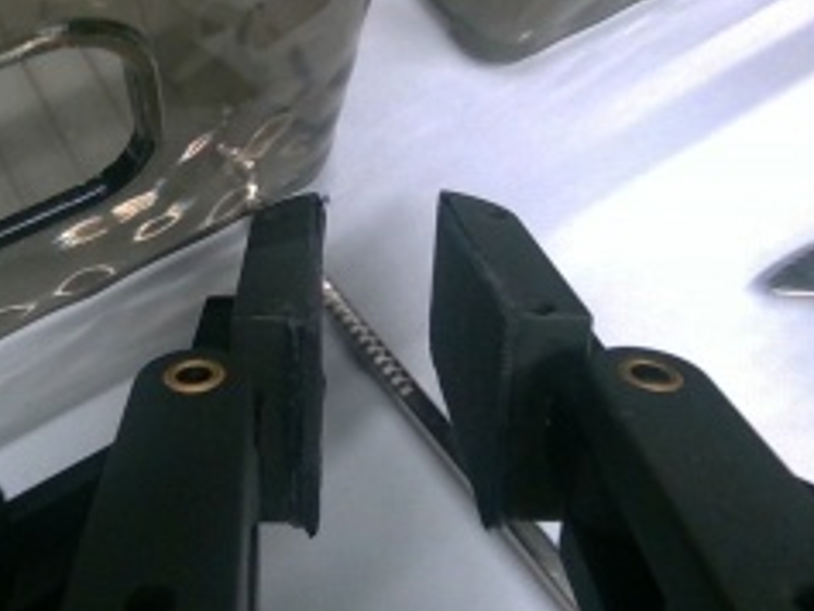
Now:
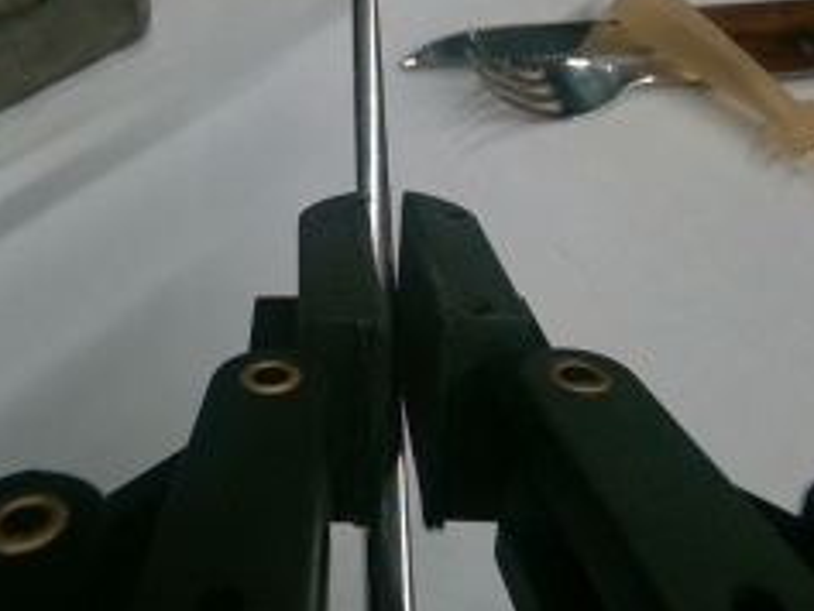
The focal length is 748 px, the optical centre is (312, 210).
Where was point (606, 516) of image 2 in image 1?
on the gripper
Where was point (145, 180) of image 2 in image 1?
hidden
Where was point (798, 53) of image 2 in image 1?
out of view
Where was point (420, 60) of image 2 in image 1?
[802, 280]
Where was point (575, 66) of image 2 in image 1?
out of view
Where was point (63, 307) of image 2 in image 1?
out of view
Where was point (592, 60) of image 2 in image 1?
out of view
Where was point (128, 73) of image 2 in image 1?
hidden
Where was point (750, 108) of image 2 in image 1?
out of view
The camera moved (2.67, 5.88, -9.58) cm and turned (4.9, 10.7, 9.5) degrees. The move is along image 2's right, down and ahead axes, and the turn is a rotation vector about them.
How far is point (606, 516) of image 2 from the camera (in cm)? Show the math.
Same point in image 1: it moves with the camera, so can't triangulate
Estimated depth ≈ 5.5 cm
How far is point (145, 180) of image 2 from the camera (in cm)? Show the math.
Same point in image 1: hidden, so can't triangulate
Estimated depth ≈ 19.9 cm
